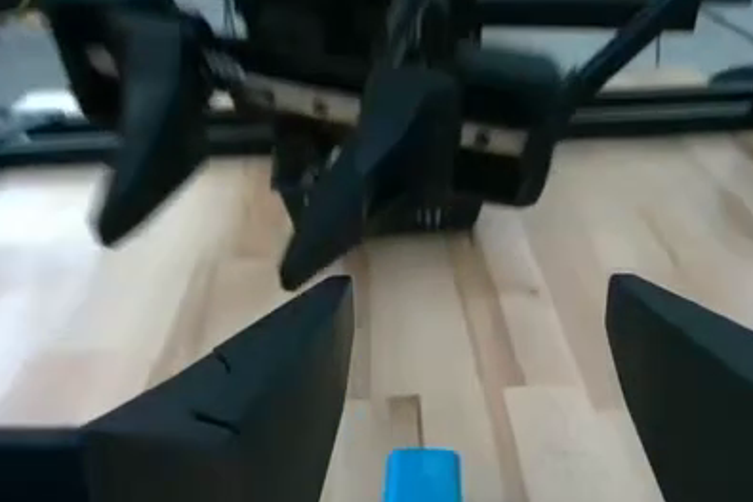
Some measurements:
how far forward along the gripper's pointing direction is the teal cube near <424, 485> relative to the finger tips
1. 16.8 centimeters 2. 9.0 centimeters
2
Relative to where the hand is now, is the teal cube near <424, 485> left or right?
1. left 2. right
1
